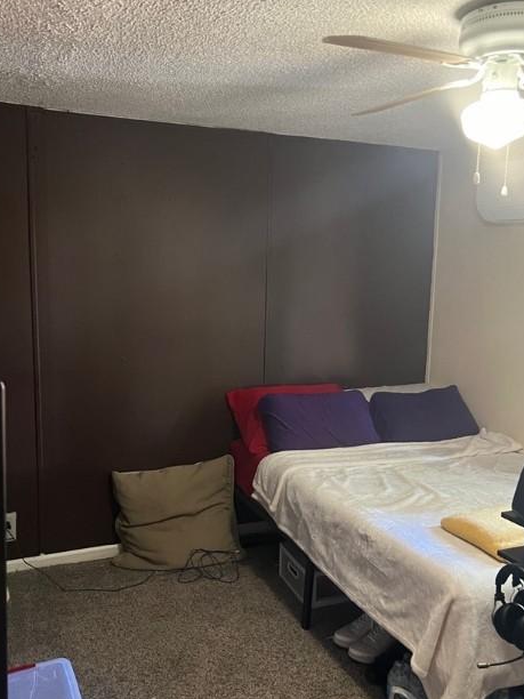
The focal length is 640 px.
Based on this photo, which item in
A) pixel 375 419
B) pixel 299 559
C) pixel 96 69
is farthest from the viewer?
pixel 375 419

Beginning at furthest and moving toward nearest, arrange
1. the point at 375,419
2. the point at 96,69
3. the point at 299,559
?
1. the point at 375,419
2. the point at 299,559
3. the point at 96,69

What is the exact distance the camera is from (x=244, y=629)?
8.77ft

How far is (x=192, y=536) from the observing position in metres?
3.23

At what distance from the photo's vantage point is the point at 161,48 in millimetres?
2099

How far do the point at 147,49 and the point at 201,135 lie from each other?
1.15 m

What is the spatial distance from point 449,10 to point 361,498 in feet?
5.59

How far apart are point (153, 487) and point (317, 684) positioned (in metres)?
1.29

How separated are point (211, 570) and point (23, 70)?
237cm

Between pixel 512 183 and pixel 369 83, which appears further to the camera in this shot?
pixel 512 183

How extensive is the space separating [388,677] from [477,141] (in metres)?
1.77

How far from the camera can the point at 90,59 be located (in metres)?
2.24

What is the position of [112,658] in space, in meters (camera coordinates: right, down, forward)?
(-0.58, 1.21, 2.46)

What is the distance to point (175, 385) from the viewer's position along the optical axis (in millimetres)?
3353

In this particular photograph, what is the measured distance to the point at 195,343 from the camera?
3.37m

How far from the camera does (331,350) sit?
3.66 m

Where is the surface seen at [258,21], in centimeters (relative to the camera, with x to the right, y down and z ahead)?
(-1, -94, 184)

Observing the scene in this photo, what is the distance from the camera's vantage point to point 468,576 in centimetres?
188

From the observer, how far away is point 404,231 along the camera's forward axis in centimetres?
375

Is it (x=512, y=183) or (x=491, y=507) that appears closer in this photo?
(x=491, y=507)

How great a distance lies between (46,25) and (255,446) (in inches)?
79.9

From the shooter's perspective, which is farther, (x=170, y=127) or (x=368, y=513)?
(x=170, y=127)

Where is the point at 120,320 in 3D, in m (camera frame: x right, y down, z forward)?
(-0.71, -0.15, 3.20)
